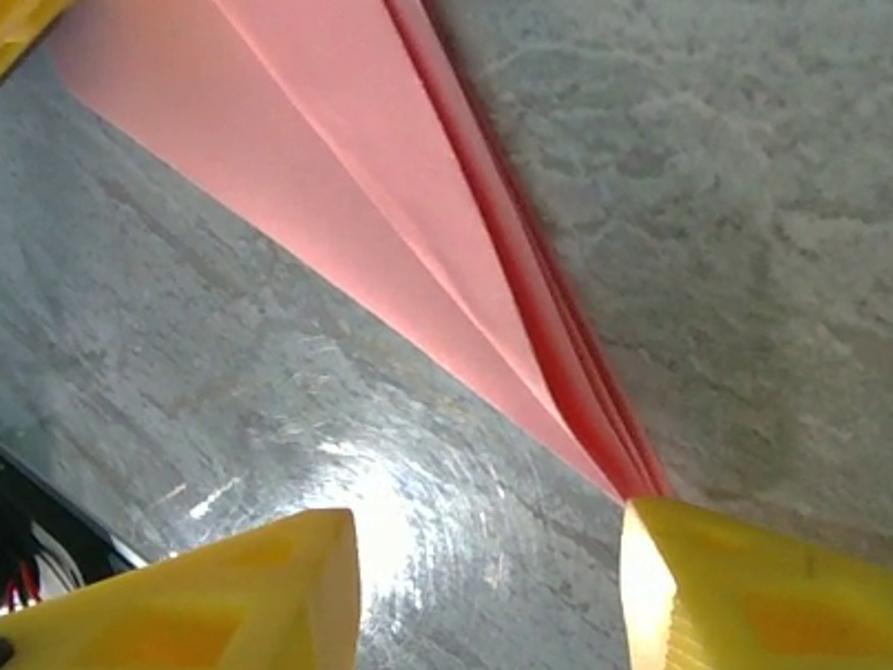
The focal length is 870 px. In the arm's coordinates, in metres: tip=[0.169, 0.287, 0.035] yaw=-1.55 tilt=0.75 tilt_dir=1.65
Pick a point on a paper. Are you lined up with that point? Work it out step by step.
Paper: pixel (250, 34)
Going straight down, the gripper lands at: (594, 453)
Offset right in the image: about -0.058 m
Offset up in the image: about 0.042 m
Image right, in the arm's axes = (cos(yaw), sin(yaw)) = (cos(-1.55), sin(-1.55)) = (0.021, -1.000)
Image up, in the arm's axes = (-sin(yaw), cos(yaw)) = (1.000, 0.021)
Move = offset right * image right + offset up * image up = -0.058 * (0.021, -1.000) + 0.042 * (1.000, 0.021) = (0.041, 0.059) m
Target = tip + move = (0.169, 0.287) + (0.041, 0.059) = (0.210, 0.346) m
Length of the move = sqrt(0.041^2 + 0.059^2) = 0.072 m
Lined up (within 0.02 m)? 0.072 >= 0.02, so no
